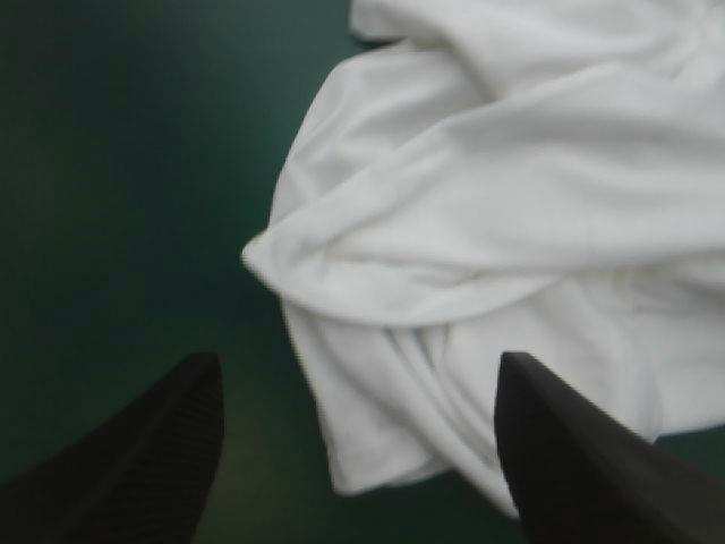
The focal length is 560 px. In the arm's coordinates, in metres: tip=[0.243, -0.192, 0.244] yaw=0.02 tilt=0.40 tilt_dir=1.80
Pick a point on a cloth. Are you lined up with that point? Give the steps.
Cloth: pixel (502, 181)
Going straight down, the gripper lands at: (389, 317)
Gap right in the image: about 0.057 m
Gap up in the image: about 0.065 m
Image right, in the arm's axes = (cos(yaw), sin(yaw)) = (cos(0.02), sin(0.02)) = (1.000, 0.020)
Image up, in the arm's axes = (-sin(yaw), cos(yaw)) = (-0.020, 1.000)
Move = gap right * image right + gap up * image up = 0.057 * (1.000, 0.020) + 0.065 * (-0.020, 1.000) = (0.056, 0.066) m
New position = tip + move = (0.243, -0.192) + (0.056, 0.066) = (0.299, -0.126) m
Distance to move = sqrt(0.056^2 + 0.066^2) = 0.087 m
Lined up (within 0.02 m)? 0.087 >= 0.02, so no
